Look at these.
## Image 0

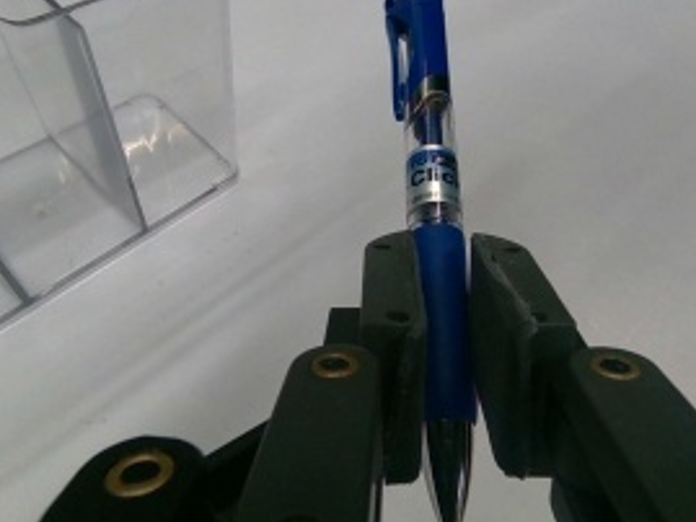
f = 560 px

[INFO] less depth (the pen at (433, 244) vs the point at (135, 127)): pen at (433, 244)
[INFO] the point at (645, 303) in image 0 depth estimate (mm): 207
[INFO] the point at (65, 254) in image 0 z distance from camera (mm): 179
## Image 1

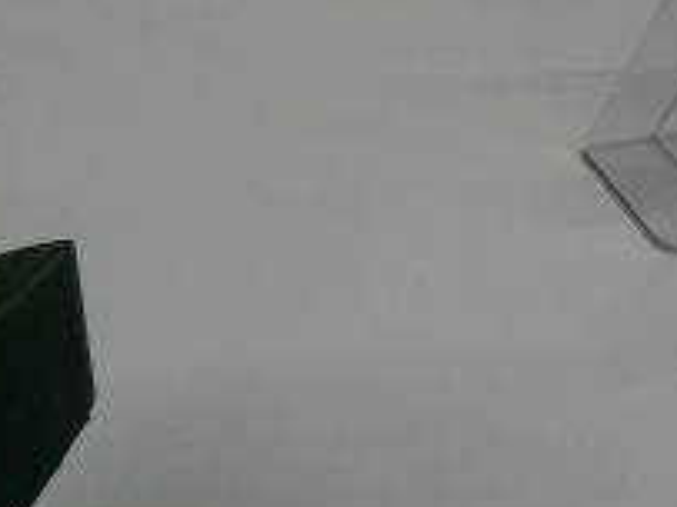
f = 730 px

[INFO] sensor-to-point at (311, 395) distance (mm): 191
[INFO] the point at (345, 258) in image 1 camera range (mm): 226
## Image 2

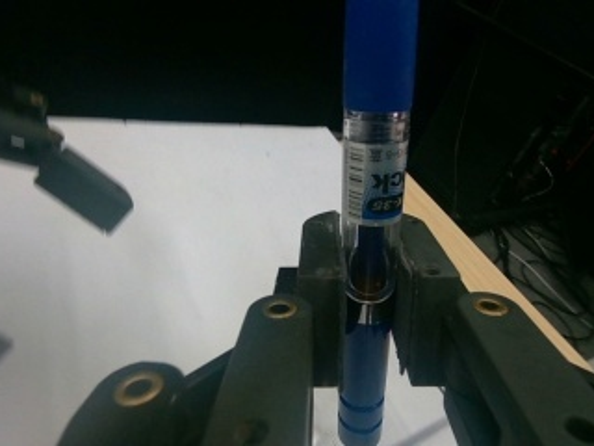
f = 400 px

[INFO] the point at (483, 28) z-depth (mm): 1210
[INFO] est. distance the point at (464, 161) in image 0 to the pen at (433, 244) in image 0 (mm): 148
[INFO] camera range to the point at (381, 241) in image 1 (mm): 233
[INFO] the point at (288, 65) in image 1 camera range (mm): 288
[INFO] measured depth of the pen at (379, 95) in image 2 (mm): 67
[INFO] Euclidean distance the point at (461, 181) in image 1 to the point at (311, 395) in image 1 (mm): 107
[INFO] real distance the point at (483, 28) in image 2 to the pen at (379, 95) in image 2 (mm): 1404
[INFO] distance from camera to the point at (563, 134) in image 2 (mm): 1456
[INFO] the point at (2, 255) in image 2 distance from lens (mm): 277
